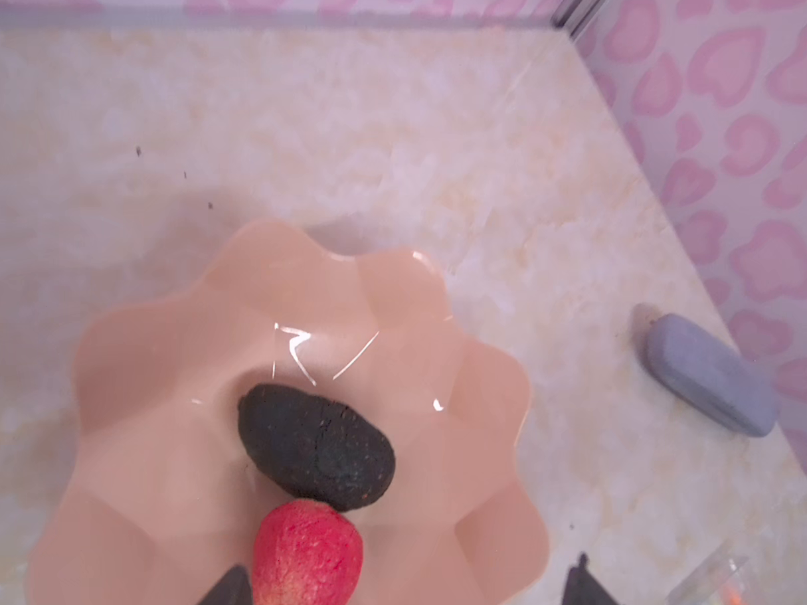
Input: Against the plain red fruit near 307,550, is the fruit bowl near 338,326 down or up in the picture?
Output: up
Input: As seen from the wrist camera, should the plain red fruit near 307,550 be pushed left or right so that it lines up with the gripper?
Output: right
Input: So, are my fingers currently left of the fruit bowl near 338,326?
Output: Nope
